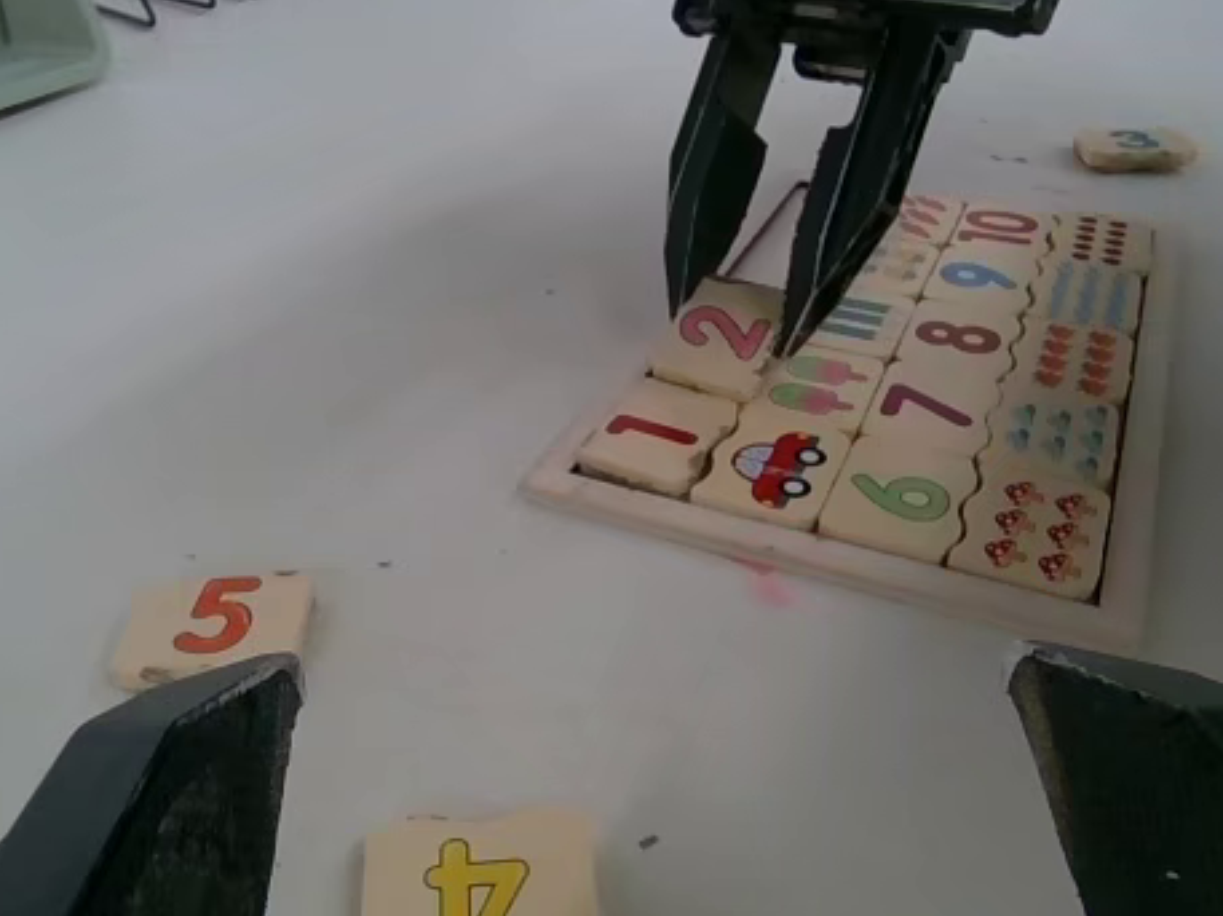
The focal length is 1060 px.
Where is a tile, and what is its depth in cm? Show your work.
Location: (472, 903)
Opposite edges: (363, 907), (596, 892)
Size in pixels = sqrt((596 - 363)**2 + (907 - 892)**2) = 233 px
Real size ~ 3.4 cm
Distance = focal length * real size / size in pixels = 1060 * 3.4 / 233 = 15.5 cm
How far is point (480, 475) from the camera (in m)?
0.240
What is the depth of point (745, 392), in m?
0.252
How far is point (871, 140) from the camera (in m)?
0.234
